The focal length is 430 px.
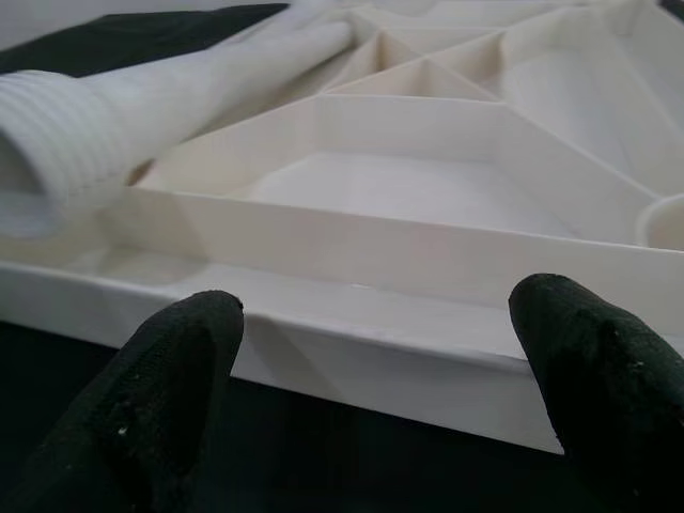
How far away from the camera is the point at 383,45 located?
32.2 cm

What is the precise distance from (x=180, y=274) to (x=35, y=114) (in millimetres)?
74

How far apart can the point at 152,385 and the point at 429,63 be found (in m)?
0.25

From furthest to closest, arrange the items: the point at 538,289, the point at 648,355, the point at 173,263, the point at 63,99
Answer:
the point at 173,263 > the point at 63,99 > the point at 538,289 > the point at 648,355

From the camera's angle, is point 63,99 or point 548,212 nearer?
point 63,99

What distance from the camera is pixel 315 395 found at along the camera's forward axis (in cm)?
12.7

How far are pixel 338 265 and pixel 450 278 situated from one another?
39 mm

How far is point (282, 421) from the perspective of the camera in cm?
13.3

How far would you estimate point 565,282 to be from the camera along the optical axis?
89mm

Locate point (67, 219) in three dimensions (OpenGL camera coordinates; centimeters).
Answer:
(-8.2, 0.9, -12.8)

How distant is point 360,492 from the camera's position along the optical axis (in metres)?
0.12

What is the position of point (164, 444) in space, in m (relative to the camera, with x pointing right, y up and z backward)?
(-0.027, -0.029, -0.065)

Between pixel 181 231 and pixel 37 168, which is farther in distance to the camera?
pixel 181 231

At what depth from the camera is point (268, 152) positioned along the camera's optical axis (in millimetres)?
217

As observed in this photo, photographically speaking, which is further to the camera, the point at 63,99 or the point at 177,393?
the point at 63,99

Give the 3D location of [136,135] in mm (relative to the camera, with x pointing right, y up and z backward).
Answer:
(-72, 41, -151)

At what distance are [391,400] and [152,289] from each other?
0.228 ft

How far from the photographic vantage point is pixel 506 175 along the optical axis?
8.00 inches

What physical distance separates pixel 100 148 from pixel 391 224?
9.4 centimetres

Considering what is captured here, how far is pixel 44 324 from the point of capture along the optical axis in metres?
0.15

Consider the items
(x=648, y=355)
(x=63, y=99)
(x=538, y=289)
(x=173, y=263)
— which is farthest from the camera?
(x=173, y=263)

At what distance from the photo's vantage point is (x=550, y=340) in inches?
3.22

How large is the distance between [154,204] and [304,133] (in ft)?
0.30
